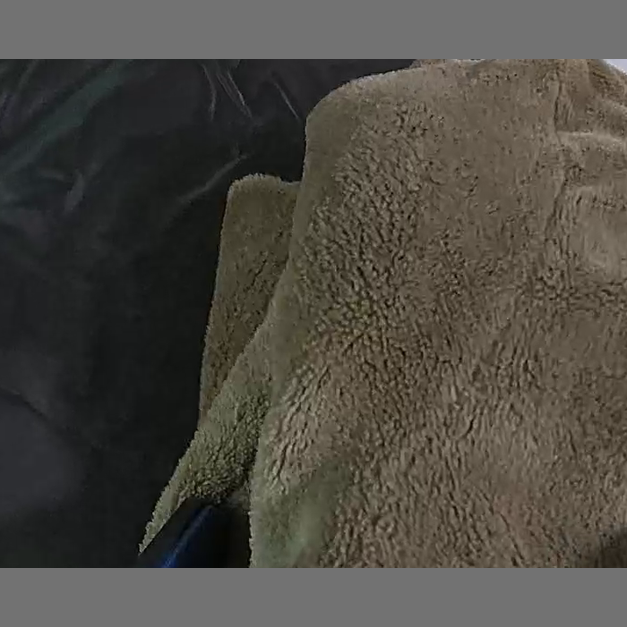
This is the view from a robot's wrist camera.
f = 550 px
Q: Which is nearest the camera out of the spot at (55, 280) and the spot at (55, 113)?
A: The spot at (55, 280)
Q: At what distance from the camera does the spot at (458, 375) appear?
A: 4.3 inches
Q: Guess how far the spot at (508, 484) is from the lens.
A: 3.8 inches
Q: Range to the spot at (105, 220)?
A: 7.7 inches
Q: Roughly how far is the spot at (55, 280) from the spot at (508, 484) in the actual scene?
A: 6.5 inches
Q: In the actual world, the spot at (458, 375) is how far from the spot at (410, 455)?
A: 0.8 inches
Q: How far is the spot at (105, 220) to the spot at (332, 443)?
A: 5.5 inches
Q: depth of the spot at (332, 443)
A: 4.0 inches
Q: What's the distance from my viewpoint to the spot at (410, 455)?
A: 3.9 inches
